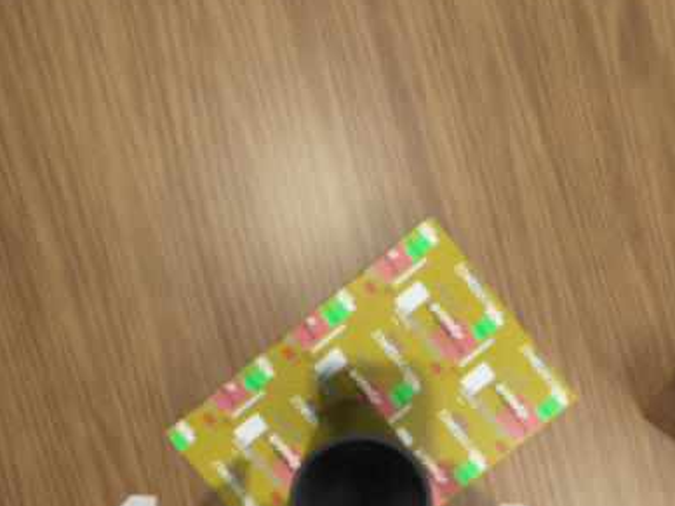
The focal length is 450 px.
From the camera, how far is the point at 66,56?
30.5 centimetres

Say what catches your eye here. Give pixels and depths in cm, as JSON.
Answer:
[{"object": "cup", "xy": [359, 491], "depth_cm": 25.7}, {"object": "book", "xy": [392, 360], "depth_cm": 28.6}]

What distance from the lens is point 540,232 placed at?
1.018 ft

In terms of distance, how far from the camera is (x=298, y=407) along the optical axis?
0.932ft

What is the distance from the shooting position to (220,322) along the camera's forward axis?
305 millimetres

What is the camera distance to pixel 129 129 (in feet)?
1.003

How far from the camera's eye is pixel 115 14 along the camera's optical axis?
1.005ft

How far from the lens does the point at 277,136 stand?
1.009 feet

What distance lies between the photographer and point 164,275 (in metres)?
0.305

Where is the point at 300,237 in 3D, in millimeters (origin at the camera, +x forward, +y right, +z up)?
(307, -27, 9)
